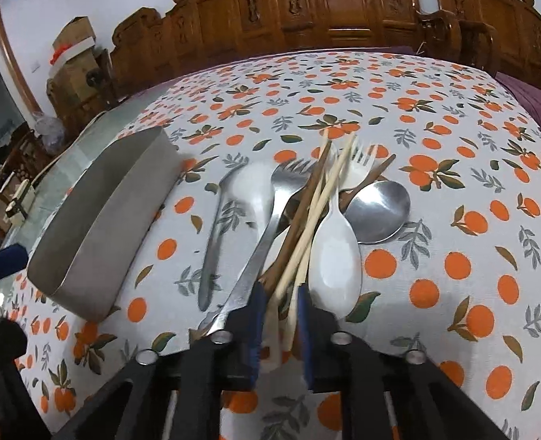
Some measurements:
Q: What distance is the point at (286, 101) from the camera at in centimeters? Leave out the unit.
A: 31.6
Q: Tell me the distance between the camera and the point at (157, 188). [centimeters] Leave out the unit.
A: 22.3
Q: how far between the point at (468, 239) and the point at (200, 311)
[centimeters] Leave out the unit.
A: 19.1
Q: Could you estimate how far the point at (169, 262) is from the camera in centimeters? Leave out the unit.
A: 18.2
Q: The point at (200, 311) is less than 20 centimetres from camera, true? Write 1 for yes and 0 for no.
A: 1
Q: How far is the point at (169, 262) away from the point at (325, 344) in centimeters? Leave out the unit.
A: 14.7
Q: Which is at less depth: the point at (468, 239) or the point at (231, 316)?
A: point at (231, 316)
